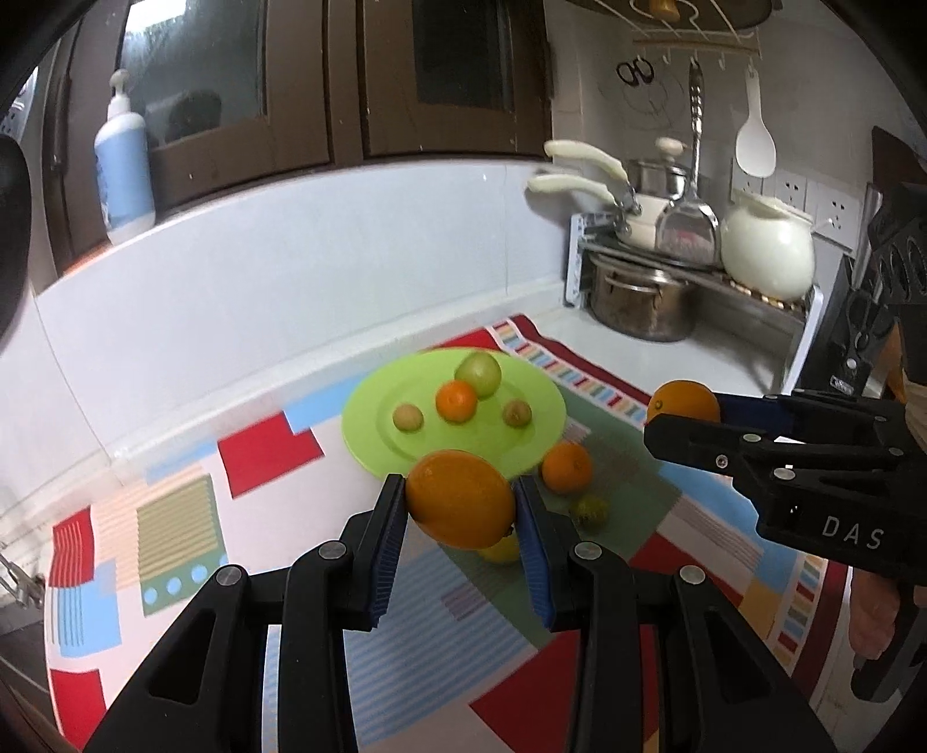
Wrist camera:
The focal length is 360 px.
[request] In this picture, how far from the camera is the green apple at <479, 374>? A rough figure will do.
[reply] ~14 inches
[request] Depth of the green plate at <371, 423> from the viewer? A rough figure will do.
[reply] ~13 inches
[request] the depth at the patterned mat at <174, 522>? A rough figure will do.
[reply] ~10 inches
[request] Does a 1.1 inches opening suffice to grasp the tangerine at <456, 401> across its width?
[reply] no
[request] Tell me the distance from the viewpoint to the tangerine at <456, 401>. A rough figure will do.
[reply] ~13 inches
